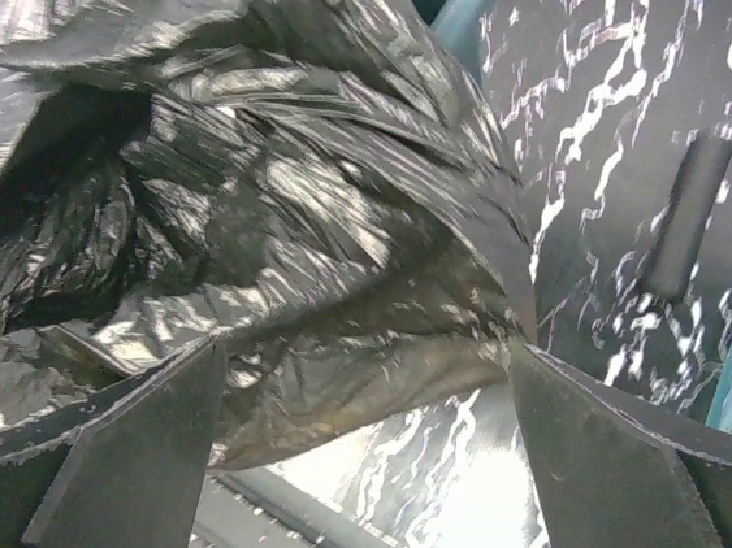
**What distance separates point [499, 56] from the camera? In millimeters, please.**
576 mm

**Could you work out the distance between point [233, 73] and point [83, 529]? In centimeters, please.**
14.8 cm

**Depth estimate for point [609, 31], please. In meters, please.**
0.541 m

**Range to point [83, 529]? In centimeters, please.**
7.5 cm

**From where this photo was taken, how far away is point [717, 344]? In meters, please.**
0.434 m

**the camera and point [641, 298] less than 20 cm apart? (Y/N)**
N

